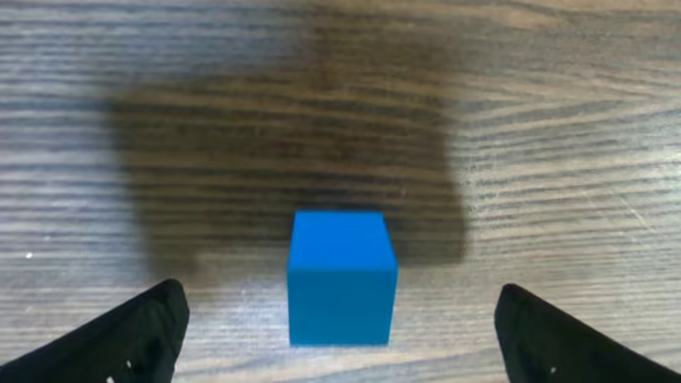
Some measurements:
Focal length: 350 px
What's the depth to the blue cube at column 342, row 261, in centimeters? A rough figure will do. approx. 8 cm
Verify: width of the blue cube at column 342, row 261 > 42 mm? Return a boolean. false
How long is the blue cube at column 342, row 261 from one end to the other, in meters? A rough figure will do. approx. 0.04 m
